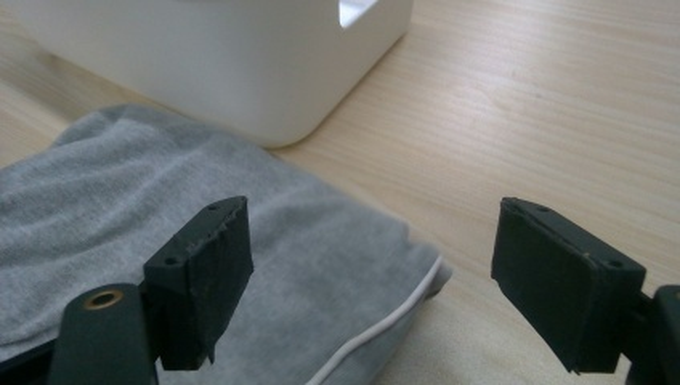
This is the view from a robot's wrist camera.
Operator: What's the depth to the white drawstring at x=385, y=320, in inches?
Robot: 5.6 in.
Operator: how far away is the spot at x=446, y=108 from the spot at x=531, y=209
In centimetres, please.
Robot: 14.5 cm.
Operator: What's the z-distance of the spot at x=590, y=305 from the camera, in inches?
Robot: 2.6 in.
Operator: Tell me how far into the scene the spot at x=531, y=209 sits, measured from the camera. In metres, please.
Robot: 0.087 m.
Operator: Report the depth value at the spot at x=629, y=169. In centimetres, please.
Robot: 18.5 cm.
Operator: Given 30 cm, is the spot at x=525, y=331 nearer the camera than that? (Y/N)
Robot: Y.
